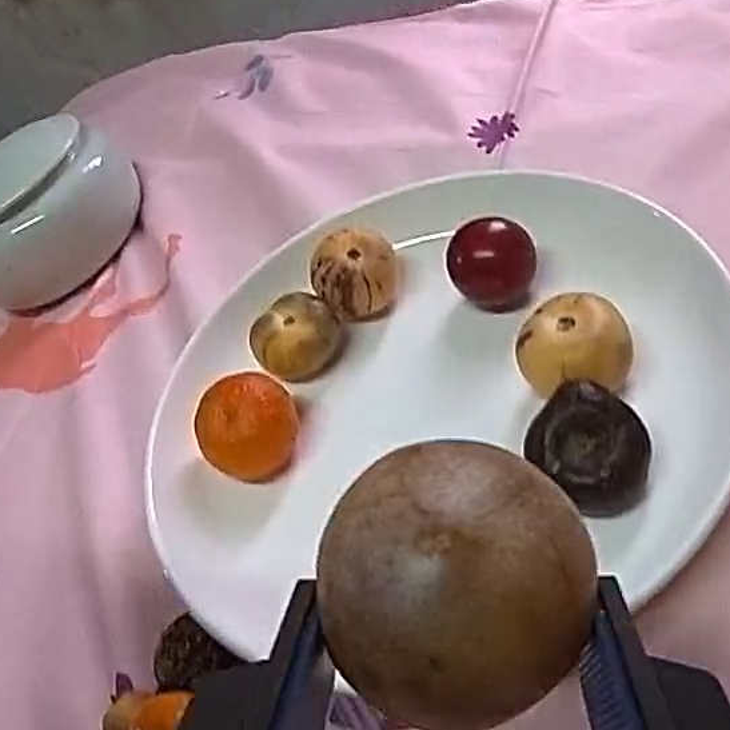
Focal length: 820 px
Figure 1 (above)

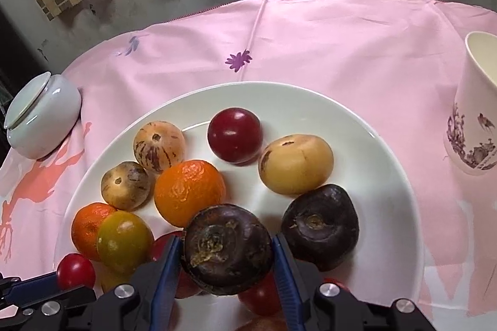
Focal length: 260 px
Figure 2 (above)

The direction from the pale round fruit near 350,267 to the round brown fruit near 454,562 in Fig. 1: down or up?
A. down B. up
A. down
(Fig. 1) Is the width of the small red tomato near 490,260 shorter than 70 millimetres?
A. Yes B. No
A. Yes
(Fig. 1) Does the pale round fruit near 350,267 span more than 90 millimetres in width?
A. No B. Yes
A. No
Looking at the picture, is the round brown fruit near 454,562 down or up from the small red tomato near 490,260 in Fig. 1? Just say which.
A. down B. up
A. down
